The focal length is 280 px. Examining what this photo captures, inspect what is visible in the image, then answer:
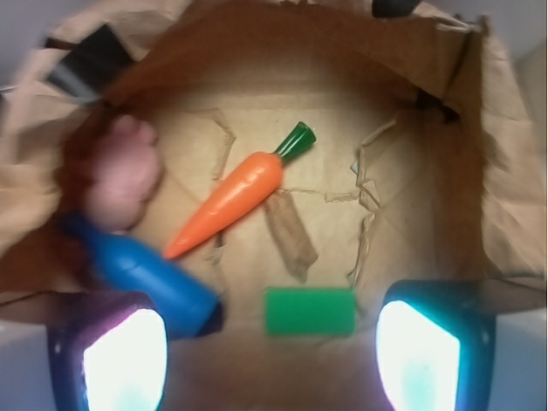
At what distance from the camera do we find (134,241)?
0.605 ft

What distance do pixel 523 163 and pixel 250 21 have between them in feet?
0.50

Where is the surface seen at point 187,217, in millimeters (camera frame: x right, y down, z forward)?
(-53, 6, 204)

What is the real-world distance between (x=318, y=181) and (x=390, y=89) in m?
0.09

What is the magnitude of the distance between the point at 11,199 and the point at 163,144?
0.11 m

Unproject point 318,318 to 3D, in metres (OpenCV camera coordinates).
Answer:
(0.038, 0.072, 0.185)

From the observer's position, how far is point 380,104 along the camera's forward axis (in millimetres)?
202

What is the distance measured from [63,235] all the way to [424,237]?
241mm

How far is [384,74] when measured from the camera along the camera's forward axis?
19.1cm

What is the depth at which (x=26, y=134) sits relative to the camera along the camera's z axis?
0.377 ft

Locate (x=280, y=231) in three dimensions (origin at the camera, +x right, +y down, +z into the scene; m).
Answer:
(0.014, 0.015, 0.198)

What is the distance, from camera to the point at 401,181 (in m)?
0.20

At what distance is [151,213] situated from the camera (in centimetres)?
20.5

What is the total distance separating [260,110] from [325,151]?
5.6 centimetres

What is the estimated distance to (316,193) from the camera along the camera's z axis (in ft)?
0.66

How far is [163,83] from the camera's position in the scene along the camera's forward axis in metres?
0.21

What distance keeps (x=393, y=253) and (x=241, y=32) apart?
0.17 meters

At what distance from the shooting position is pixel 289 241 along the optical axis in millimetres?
198
